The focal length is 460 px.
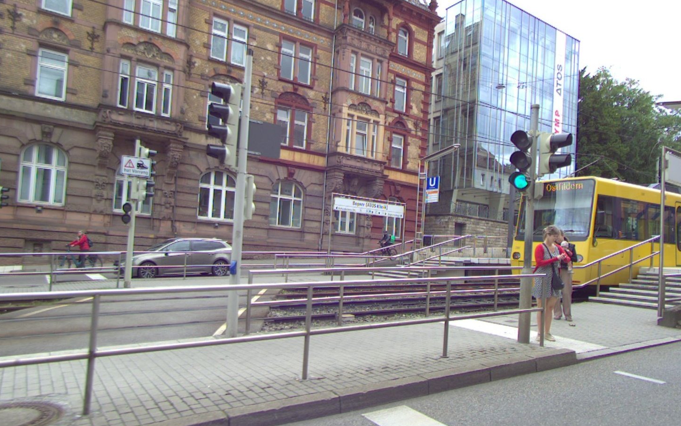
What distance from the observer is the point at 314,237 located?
1081 inches

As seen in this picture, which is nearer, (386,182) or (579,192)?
(579,192)

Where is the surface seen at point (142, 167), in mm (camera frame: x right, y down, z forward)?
(-5402, -1187, 12387)

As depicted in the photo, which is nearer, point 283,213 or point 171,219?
point 171,219

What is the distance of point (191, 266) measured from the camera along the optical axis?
658 inches

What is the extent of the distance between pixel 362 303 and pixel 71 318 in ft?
19.7

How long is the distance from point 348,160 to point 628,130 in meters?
33.1

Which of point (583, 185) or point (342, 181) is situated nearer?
point (583, 185)

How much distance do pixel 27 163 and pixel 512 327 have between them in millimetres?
20627

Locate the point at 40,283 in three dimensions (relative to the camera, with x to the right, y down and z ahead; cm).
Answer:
(-830, 186, 1232)

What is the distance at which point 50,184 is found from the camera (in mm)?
20020

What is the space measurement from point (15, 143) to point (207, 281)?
1227 centimetres

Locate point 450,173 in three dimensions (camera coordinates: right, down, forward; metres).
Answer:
(8.63, -2.98, 37.16)

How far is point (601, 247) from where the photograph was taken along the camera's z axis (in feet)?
44.9

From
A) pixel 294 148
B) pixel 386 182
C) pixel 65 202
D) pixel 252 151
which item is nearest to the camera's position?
pixel 252 151

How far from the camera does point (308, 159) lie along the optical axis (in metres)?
27.2

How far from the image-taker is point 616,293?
39.3 ft

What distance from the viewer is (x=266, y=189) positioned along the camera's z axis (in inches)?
1013

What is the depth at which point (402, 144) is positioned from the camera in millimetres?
31840

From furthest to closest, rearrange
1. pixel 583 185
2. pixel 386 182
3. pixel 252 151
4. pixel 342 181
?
pixel 386 182, pixel 342 181, pixel 583 185, pixel 252 151

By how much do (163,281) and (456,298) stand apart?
831 cm

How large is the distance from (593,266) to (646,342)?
210 inches

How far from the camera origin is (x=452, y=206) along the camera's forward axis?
128 ft
